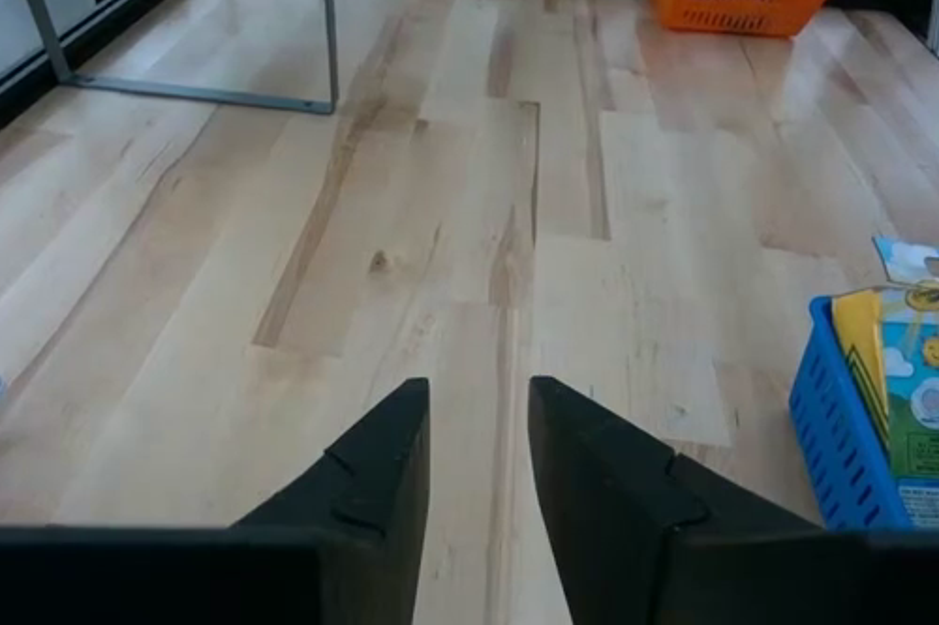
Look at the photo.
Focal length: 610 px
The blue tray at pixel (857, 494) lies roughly one hundred seventy-six millimetres from the fingertips.
